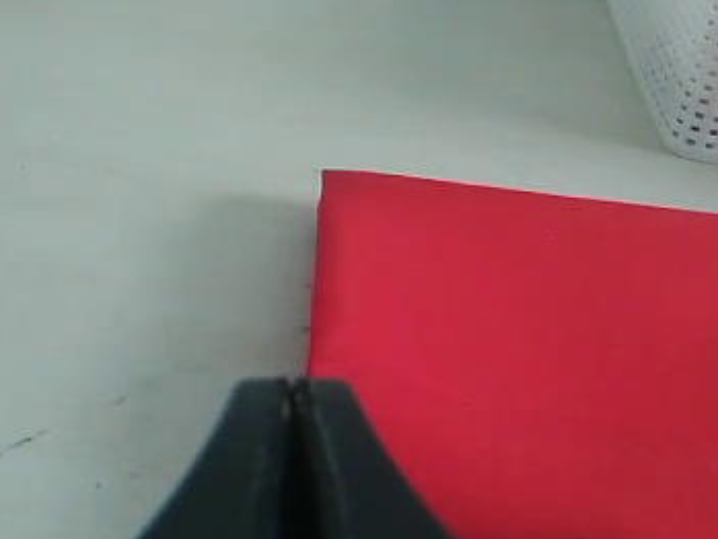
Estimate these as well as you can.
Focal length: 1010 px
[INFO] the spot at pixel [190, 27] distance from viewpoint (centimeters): 55.2
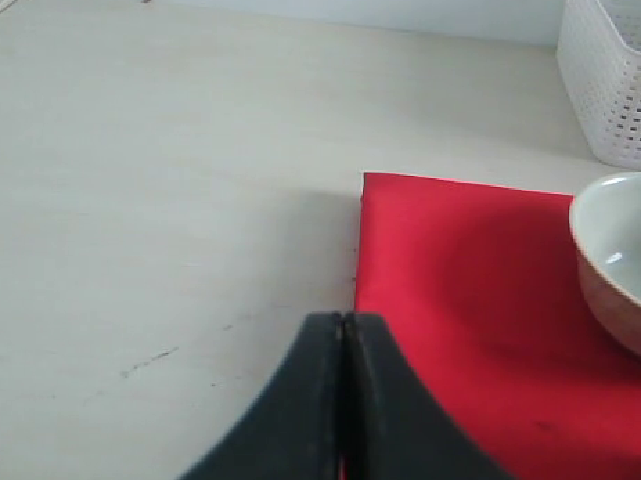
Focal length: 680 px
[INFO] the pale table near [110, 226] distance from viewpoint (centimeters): 40.2
